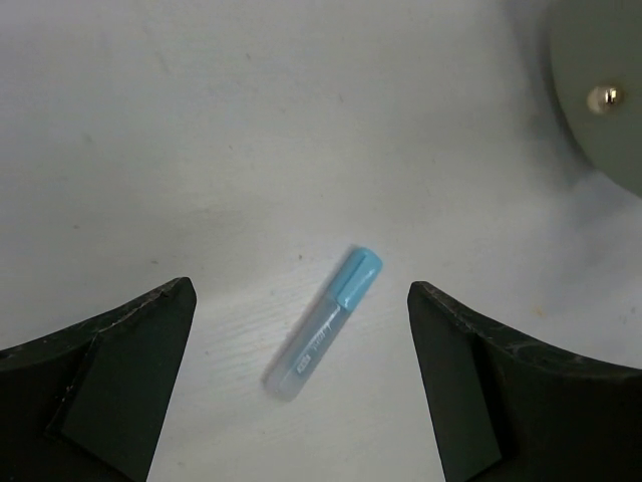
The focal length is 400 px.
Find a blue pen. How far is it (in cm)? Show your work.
Pixel: (295, 366)
Edge pixels: (275, 395), (372, 252)
Size in pixels = √((372 − 275)² + (395 − 252)²) = 173 px
True size ≈ 11.9 cm
Distance from the camera = focal length × true size / size in pixels = 400 × 11.9 / 173 = 27.5 cm
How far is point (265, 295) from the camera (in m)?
0.266
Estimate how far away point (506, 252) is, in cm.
33.8
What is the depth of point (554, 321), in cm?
36.0
